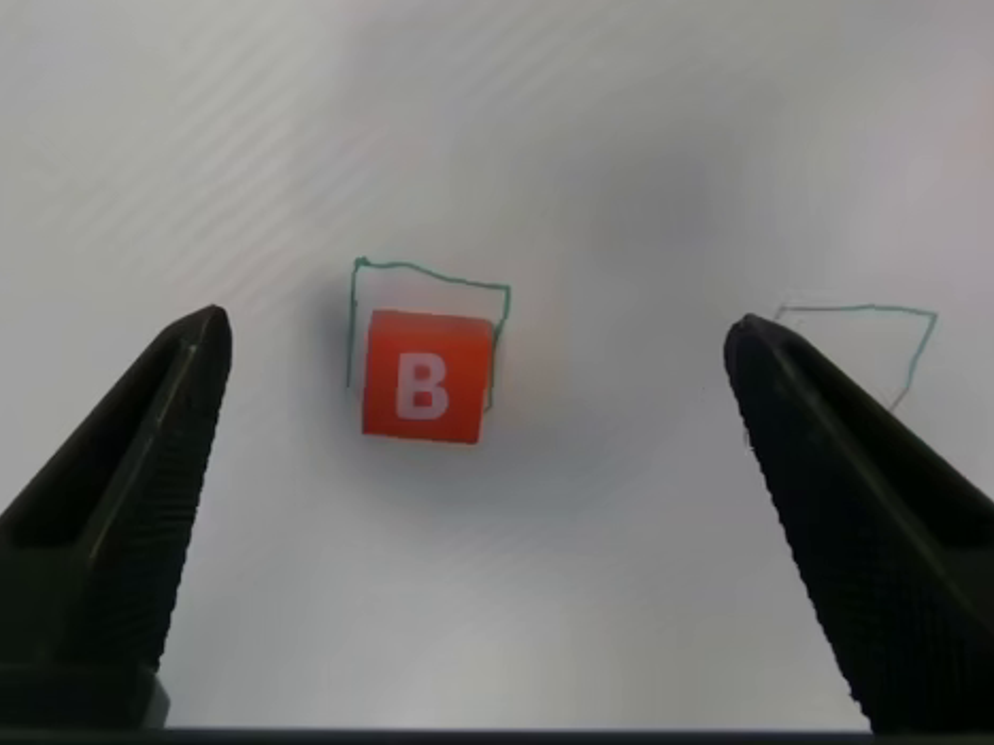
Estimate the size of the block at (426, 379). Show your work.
True size ≈ 3.1 cm
Edge pixels: (421, 439), (433, 316)
Size in the image = √((433 - 421)² + (439 - 316)²) = 124 px
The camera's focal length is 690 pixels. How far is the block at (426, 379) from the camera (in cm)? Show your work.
Depth = focal length × true size / size in the image = 690 × 3.1 / 124 = 17.2 cm
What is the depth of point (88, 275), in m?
0.173
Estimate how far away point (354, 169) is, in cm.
16.4
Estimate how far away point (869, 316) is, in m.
0.178
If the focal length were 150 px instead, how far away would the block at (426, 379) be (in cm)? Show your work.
Depth = focal length × true size / size in the image = 150 × 3.1 / 124 = 3.8 cm
